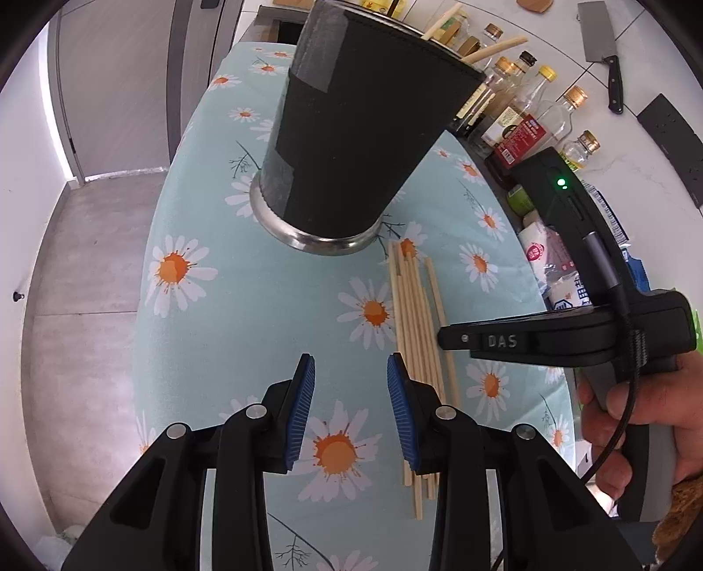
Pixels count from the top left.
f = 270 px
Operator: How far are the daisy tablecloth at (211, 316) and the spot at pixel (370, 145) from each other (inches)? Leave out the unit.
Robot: 5.4
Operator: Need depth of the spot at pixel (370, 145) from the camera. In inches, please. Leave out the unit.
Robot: 5.0
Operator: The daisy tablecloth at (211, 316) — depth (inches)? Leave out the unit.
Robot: 6.1
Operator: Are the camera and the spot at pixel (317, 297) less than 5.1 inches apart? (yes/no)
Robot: no
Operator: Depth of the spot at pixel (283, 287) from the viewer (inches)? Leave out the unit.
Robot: 7.2
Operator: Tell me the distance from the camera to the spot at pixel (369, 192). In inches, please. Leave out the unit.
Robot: 6.5
